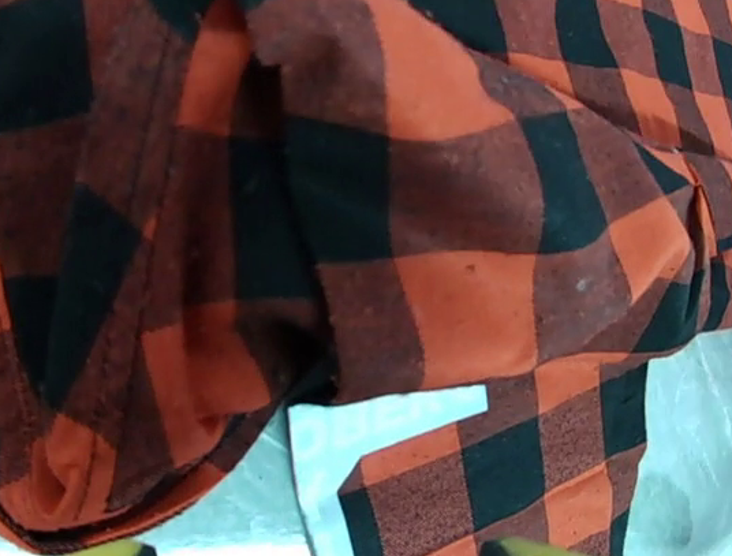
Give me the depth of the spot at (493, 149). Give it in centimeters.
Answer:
Looks like 13.4 cm.
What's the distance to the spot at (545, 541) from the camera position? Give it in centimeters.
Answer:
Somewhere near 21.7 cm.
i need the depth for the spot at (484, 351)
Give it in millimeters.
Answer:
Roughly 145 mm from the viewpoint.
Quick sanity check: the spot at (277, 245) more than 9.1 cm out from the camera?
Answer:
Yes.
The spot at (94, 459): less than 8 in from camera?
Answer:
Yes.
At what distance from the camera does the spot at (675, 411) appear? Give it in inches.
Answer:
Looks like 10.3 in.
